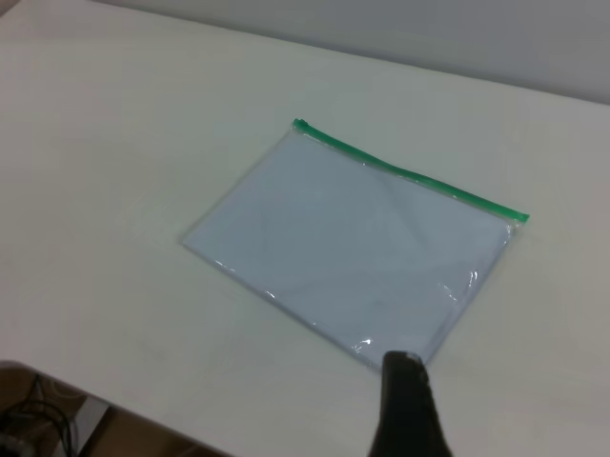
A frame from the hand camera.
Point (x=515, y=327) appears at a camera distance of 57.6 cm.
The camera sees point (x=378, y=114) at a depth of 76.7 cm.
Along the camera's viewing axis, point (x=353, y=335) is 58.7 cm out.
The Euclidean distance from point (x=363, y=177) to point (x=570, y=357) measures 30.0 cm.
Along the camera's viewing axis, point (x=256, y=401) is 55.7 cm out.
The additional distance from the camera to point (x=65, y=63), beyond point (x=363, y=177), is 19.1 cm.
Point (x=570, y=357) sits 55.3 cm from the camera.
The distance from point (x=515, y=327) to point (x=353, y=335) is 15.9 cm.
